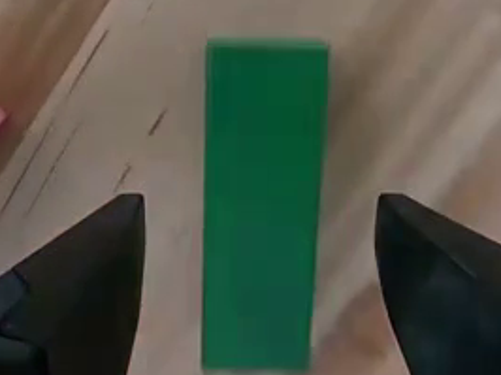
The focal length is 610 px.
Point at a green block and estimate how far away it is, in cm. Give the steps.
Location: (264, 206)
Edges: (262, 371), (267, 40)
Apparent size = √((267 − 262)² + (371 − 40)²) = 331 px
Physical size ≈ 7.7 cm
Depth = focal length × physical size ÷ apparent size = 610 × 7.7 ÷ 331 = 14.2 cm
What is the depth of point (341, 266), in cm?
14.9
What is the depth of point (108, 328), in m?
0.081
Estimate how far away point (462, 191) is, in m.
0.144
